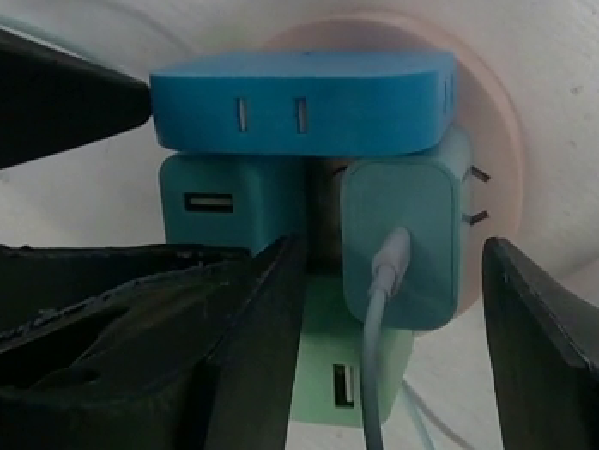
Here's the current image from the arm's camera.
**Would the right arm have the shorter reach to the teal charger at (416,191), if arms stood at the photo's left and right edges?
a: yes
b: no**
a

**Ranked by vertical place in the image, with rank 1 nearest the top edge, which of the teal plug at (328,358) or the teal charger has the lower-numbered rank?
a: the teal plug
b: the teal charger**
b

